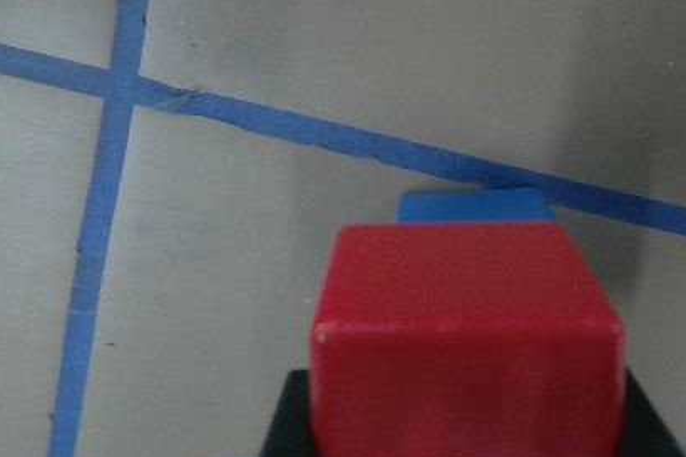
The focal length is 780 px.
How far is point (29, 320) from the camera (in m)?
0.281
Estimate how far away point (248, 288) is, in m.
0.276
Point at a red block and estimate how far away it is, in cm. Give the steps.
Position in the image: (467, 370)
Edges: (312, 375), (623, 375)
Size in the image = 623 - 312 = 311 px
True size ≈ 5.1 cm
Distance from the camera = focal length · true size / size in the image = 780 · 5.1 / 311 = 12.8 cm
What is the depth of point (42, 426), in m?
0.292
